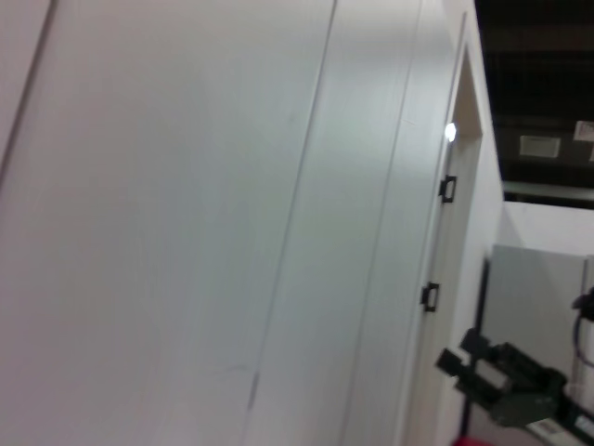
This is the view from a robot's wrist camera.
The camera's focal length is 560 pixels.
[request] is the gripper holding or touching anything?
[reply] nothing visible in its grip
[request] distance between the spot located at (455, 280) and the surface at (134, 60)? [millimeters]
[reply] 1084 millimeters
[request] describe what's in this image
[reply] A blurry, tilted view of large white panels with two small black fittings along an edge, a dark ceiling area at the upper right, and a black robotic gripper at the lower right.
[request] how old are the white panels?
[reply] can't tell from the photo
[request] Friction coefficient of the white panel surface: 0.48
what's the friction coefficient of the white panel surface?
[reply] The white panel surface has a friction coefficient of 0.48.
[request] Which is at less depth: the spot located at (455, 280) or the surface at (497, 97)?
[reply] The spot located at (455, 280)
